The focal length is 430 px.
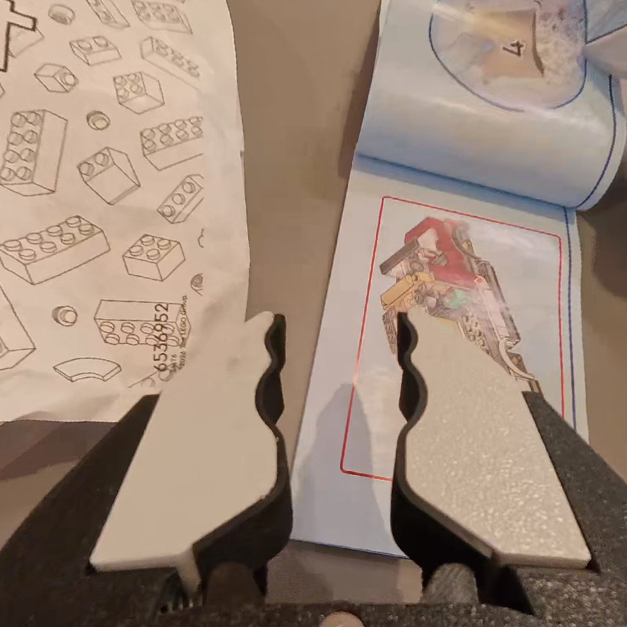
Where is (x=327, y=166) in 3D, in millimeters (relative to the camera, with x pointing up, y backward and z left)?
(76, -236, -9)

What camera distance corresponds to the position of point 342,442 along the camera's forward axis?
0.564ft

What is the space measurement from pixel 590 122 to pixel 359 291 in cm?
14.1

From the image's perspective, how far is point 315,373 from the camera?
0.184 metres

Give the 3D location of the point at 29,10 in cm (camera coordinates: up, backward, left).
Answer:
(10.6, -17.1, 9.9)

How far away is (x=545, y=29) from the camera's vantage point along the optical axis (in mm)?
225

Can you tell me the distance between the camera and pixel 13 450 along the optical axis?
163mm

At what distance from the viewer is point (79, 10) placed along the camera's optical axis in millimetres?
180

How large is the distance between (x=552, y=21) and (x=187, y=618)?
288 mm

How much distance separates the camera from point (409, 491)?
68 millimetres

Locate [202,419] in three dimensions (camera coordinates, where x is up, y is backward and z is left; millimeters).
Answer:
(-22, -86, 21)

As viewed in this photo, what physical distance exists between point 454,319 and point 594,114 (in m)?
0.125

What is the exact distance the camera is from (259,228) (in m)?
0.216

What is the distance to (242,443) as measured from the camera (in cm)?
8.0

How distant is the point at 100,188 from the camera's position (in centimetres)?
16.1

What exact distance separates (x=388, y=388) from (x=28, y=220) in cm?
14.4
